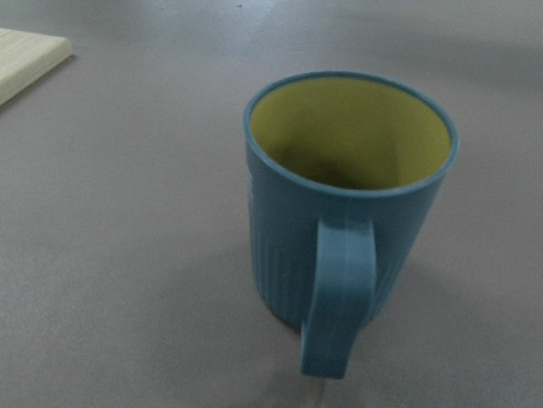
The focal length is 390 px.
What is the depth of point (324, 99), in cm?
18.4
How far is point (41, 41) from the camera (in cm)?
38.0
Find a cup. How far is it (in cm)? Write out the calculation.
Position in the image: (351, 152)
Opposite edges: (267, 305), (378, 77)
Size in pixels = sqrt((378 - 267)**2 + (305 - 77)**2) = 254 px
Physical size ~ 11.9 cm
Distance from the camera = focal length * physical size / size in pixels = 390 * 11.9 / 254 = 18.3 cm
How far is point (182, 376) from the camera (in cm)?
17.7
